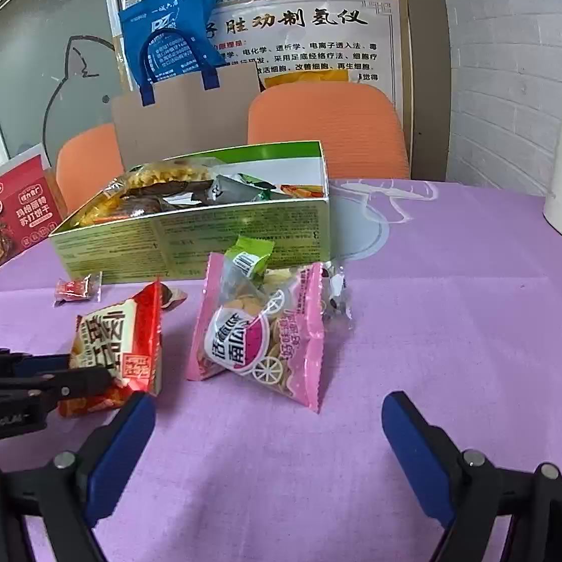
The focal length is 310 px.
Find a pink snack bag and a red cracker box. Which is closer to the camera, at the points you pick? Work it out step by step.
Pink snack bag: at (248, 332), depth ≈ 15.3 cm
Red cracker box: at (16, 205), depth ≈ 38.1 cm
Comparison: 15.3 < 38.1
Closer to the camera: pink snack bag
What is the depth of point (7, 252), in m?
0.41
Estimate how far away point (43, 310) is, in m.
0.28
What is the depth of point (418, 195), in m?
0.36
